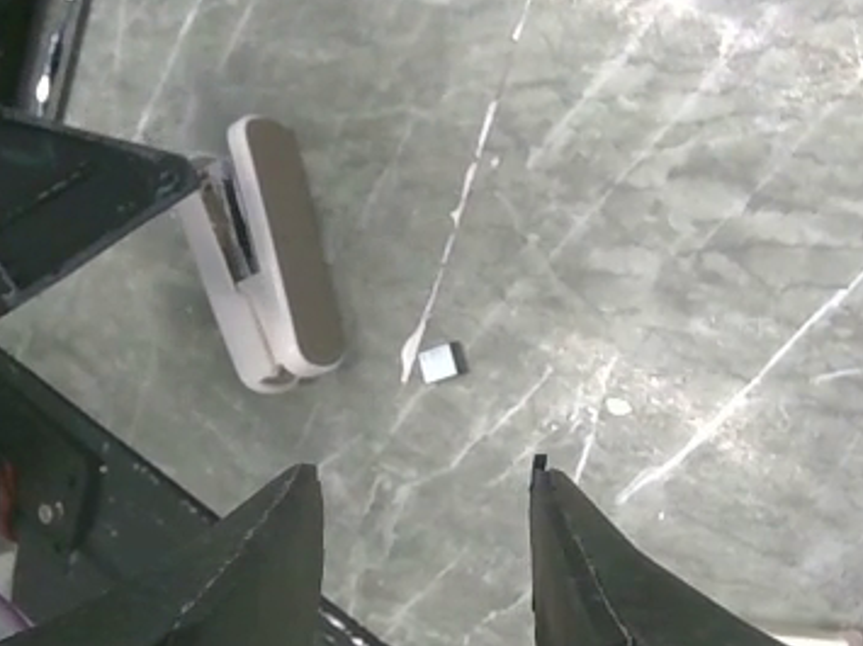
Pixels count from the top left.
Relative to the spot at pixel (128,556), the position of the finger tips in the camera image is higher.
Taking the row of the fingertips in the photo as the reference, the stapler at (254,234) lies above it.
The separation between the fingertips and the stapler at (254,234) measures 245 mm.
